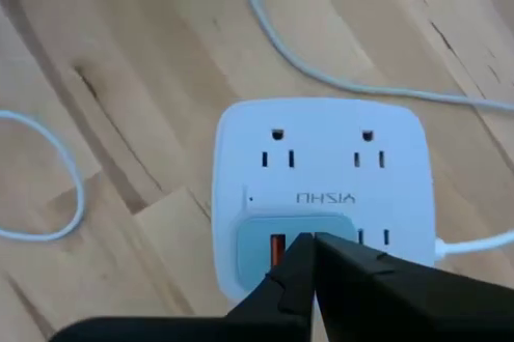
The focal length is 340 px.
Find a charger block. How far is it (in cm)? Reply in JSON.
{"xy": [322, 167], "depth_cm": 16.0}
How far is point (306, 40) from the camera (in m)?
0.216
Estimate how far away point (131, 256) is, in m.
0.186
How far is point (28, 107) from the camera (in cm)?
19.1
